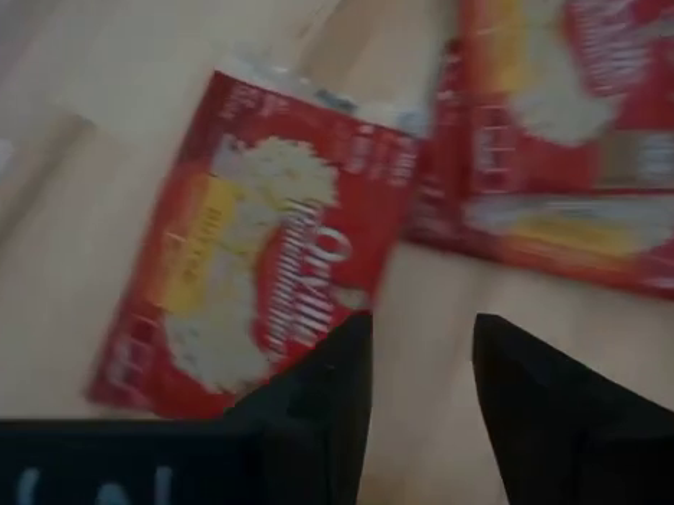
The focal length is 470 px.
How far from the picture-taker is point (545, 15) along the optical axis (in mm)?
228

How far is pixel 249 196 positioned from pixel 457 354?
126 mm

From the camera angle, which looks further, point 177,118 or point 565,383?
point 177,118

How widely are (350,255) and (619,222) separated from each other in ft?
0.49

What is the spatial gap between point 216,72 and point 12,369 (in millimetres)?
163

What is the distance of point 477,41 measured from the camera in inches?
8.86

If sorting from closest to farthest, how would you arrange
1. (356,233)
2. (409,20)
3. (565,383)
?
1. (565,383)
2. (356,233)
3. (409,20)

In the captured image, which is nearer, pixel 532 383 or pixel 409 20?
pixel 532 383

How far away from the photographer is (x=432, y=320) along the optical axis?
23.0 cm

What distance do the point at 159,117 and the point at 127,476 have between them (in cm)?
22.3

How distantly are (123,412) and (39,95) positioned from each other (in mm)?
151

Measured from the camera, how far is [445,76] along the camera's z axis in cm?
23.6

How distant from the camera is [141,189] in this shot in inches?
9.03

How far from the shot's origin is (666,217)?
0.763ft

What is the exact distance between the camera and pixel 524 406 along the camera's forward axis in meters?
0.07

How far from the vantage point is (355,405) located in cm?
7.7

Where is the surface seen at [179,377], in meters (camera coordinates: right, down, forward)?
(-0.070, 0.056, 0.217)

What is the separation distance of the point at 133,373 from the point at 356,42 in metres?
0.19

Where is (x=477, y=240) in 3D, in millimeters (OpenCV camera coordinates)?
(71, -6, 229)

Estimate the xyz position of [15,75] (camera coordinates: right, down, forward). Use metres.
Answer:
(-0.147, -0.082, 0.232)

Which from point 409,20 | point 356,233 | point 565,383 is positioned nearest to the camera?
point 565,383

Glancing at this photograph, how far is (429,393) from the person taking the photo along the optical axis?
0.23 meters

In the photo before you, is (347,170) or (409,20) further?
(409,20)
